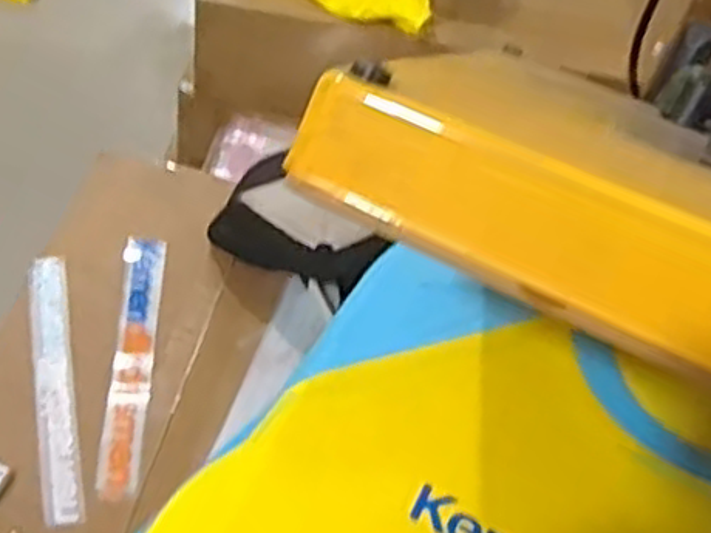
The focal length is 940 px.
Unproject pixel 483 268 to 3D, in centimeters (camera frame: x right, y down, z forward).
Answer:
(3.3, 0.0, 27.5)

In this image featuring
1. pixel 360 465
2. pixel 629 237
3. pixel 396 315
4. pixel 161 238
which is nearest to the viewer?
pixel 629 237

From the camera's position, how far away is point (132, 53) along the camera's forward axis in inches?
69.37

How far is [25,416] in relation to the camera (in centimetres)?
75.7

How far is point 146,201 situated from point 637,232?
0.713 meters

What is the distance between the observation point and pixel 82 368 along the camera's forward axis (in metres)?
0.791

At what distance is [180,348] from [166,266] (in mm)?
90

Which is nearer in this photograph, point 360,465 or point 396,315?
point 360,465

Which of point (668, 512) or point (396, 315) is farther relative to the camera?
point (396, 315)

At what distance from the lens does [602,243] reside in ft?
0.878

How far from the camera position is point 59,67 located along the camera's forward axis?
1.753 meters

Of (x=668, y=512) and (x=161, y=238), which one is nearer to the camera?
(x=668, y=512)

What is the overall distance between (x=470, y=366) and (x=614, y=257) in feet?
0.961

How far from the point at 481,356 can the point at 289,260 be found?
332 millimetres

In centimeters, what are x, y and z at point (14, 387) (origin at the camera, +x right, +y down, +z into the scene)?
(-29.0, 10.5, 77.2)

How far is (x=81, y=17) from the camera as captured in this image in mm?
1863

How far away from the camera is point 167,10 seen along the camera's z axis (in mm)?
1832

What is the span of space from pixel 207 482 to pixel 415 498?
10.5 cm

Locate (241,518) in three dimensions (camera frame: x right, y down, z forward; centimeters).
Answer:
(-5.9, 12.5, 47.9)

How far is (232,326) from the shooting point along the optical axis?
2.760 feet

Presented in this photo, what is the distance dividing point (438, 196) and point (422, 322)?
1.026ft

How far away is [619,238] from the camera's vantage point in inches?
10.49

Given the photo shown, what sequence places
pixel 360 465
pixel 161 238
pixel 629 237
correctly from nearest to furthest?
pixel 629 237 → pixel 360 465 → pixel 161 238
